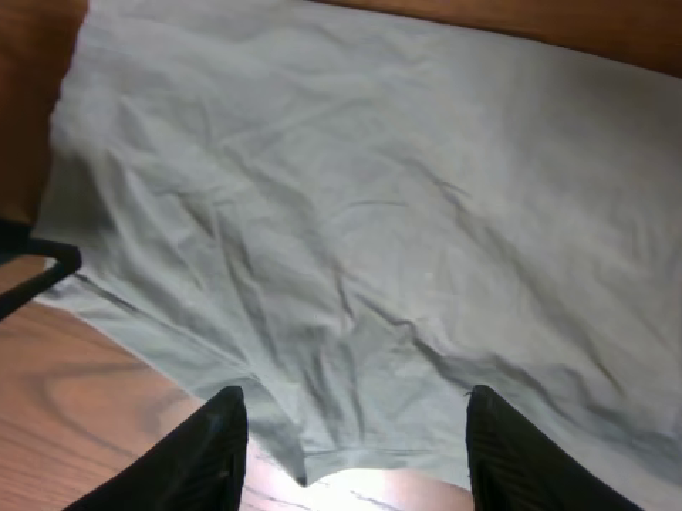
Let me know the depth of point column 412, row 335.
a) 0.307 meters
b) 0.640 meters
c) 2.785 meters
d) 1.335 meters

a

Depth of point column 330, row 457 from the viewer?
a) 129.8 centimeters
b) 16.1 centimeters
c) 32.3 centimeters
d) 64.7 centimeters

c

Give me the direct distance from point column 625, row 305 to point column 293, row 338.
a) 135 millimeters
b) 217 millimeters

b

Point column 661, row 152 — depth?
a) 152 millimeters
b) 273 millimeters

b

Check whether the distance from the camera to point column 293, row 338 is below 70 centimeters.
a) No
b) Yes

b

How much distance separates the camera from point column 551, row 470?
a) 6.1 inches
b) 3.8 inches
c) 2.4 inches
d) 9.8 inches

c

